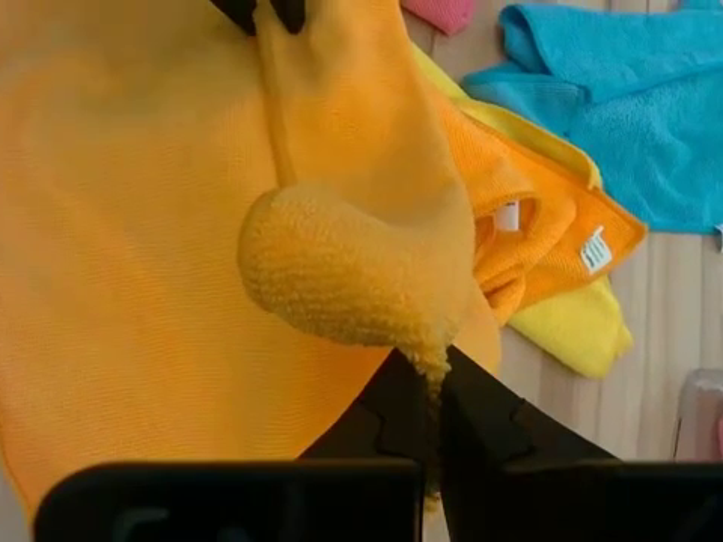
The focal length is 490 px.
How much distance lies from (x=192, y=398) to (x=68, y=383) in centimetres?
5.3

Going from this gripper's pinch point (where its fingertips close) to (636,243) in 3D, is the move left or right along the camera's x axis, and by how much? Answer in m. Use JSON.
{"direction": "right", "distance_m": 0.159}

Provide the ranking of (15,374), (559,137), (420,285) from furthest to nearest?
1. (559,137)
2. (15,374)
3. (420,285)

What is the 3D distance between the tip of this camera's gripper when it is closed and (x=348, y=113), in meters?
0.143

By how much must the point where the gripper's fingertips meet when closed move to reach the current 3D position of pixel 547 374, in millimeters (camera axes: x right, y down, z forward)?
(105, 48, 203)

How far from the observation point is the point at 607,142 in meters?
0.341

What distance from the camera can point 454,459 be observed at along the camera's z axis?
80mm

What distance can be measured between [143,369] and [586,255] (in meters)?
0.251

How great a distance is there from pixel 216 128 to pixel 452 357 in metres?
0.177

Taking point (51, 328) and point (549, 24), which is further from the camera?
point (549, 24)

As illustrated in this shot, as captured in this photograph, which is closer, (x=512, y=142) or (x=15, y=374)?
(x=15, y=374)

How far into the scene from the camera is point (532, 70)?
0.328m

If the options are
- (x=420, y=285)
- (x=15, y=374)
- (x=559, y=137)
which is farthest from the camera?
(x=559, y=137)

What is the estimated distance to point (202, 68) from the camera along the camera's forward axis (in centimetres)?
23.7

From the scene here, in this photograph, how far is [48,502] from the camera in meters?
0.036

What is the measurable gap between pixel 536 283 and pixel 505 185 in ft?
0.217

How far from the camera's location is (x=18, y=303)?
0.218 metres

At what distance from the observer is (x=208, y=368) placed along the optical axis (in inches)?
8.69

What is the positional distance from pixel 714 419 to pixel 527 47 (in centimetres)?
30.6

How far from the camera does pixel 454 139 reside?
26.0 centimetres

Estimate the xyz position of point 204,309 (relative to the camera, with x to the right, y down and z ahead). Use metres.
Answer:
(-0.070, 0.017, 0.223)

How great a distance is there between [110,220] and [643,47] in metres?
0.392

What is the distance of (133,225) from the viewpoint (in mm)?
227

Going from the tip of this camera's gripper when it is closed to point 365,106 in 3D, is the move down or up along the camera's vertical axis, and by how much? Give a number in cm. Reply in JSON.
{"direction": "up", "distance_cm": 9.3}

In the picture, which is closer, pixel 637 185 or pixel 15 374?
pixel 15 374

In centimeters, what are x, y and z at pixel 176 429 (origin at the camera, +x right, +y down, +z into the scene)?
(-8.1, 7.0, 21.9)

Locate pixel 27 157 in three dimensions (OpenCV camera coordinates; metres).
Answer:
(-0.148, -0.051, 0.223)
